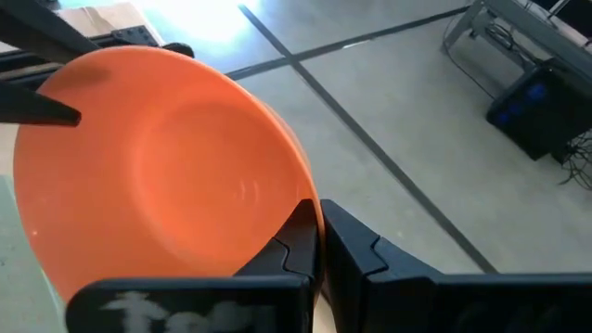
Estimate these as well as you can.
Prompt: Depth to the spot at pixel [513, 167], please. (Unit: metres) No need to be exact. Digits only.
Response: 2.1

Prompt: Depth to the spot at pixel [580, 157], please. (Unit: metres) No need to be exact. Digits only.
Response: 2.3

Prompt: Depth to the spot at pixel [564, 271], please. (Unit: metres) No need to be exact. Digits only.
Response: 1.7

Prompt: Depth to the spot at pixel [330, 43], please. (Unit: metres) No need to be exact. Digits only.
Response: 2.3

Prompt: Depth to the spot at pixel [278, 59], please. (Unit: metres) No need to be exact. Digits only.
Response: 2.1

Prompt: Depth to the spot at pixel [456, 30], please. (Unit: metres) No need to be exact. Digits only.
Response: 2.6

